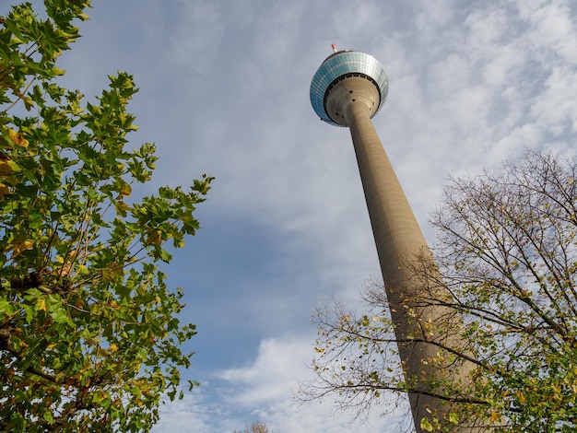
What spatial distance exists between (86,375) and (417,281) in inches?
452

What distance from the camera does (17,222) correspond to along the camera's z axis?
3.21m

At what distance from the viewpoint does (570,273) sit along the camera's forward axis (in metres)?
7.96

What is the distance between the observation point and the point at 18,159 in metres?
2.65

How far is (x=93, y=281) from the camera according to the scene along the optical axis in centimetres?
321

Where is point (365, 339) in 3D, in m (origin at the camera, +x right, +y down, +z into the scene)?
(2.15, 3.44, 9.68)

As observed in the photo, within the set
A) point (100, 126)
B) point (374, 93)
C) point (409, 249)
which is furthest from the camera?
point (374, 93)

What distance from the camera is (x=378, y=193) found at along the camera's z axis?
21406 mm

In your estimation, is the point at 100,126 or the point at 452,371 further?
the point at 452,371

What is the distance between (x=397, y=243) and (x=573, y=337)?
1171 centimetres

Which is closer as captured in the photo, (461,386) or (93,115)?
(93,115)

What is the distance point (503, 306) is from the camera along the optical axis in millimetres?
8531

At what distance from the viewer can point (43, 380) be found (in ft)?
13.9

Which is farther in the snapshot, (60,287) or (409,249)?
(409,249)

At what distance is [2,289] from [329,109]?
36.0 meters

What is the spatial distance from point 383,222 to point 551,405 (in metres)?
14.5

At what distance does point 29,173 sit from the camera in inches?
106

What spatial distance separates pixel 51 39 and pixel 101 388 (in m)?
3.75

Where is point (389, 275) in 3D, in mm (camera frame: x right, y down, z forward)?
(5135, 3025, 17609)

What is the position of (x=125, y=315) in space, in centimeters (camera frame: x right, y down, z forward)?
(-148, 90, 314)

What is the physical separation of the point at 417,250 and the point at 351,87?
70.6ft

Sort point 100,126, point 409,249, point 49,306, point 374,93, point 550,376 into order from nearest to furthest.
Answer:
point 49,306, point 100,126, point 550,376, point 409,249, point 374,93

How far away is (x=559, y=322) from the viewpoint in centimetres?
781
